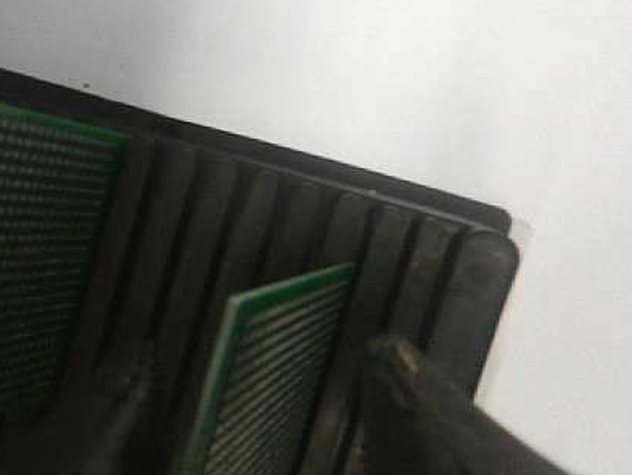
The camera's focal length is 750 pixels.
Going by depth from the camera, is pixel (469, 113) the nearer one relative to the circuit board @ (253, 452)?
No
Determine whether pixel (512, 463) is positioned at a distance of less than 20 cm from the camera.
Yes
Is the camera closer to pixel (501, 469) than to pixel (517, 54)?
Yes
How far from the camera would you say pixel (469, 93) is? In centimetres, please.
20.4
